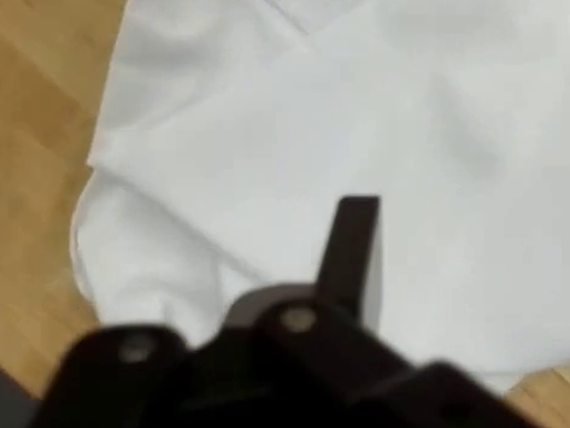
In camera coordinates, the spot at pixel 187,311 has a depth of 42.4 centimetres.
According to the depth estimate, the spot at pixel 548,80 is 35.5 centimetres from the camera.
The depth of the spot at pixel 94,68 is 43.0 centimetres.
